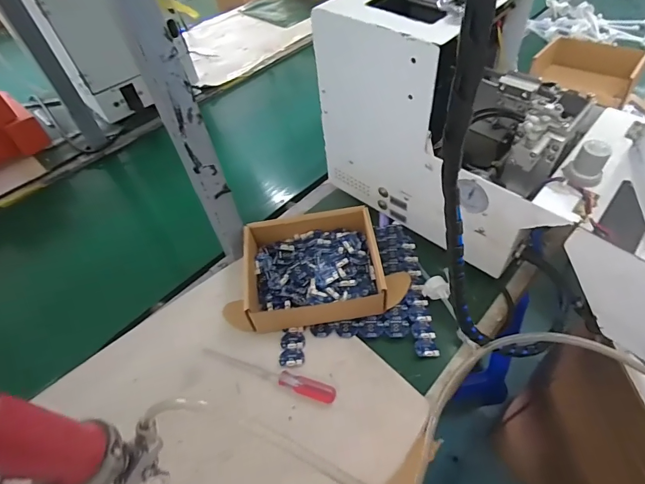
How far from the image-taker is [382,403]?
1.386ft

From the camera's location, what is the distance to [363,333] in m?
0.474

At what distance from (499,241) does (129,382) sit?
465 mm

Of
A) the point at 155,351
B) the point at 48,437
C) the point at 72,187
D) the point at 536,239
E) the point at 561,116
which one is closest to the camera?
the point at 48,437

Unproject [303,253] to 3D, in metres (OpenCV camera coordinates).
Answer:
(-0.025, 0.016, 0.525)

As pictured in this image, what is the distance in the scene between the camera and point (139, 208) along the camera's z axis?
3.118 feet

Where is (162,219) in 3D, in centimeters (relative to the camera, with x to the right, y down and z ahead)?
(-39.4, -5.7, 99.4)

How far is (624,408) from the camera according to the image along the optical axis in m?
0.498

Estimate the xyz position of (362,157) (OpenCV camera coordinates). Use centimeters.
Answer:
(5.7, -11.9, 54.4)

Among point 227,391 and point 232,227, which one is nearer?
point 227,391

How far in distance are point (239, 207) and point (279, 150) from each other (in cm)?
26.3

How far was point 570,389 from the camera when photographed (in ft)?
2.006

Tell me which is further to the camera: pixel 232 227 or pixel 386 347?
pixel 232 227

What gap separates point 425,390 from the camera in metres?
0.431

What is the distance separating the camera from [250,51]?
3.348 feet

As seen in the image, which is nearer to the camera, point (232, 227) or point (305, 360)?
point (305, 360)

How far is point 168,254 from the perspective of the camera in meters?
1.026

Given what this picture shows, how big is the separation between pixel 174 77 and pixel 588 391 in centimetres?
68.5

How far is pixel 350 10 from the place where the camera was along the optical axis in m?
0.414

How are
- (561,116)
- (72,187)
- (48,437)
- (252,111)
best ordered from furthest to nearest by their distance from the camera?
(252,111), (72,187), (561,116), (48,437)

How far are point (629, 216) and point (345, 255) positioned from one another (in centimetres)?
35.6

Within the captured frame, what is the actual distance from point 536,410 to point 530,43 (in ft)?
2.700

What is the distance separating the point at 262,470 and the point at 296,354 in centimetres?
12.1
